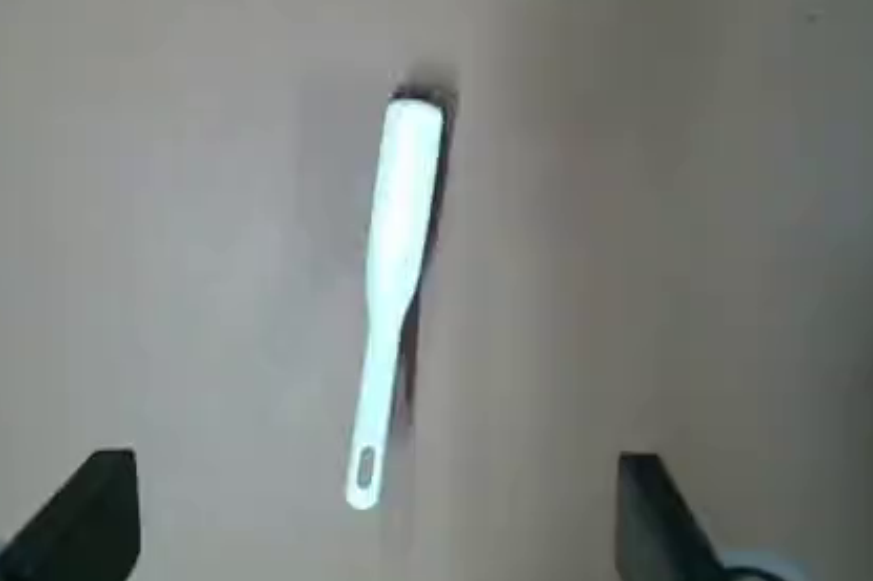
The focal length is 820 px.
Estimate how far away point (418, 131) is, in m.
0.546
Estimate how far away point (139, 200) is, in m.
0.606
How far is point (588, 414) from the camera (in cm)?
62.3
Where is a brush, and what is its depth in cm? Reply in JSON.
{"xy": [391, 284], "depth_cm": 56.5}
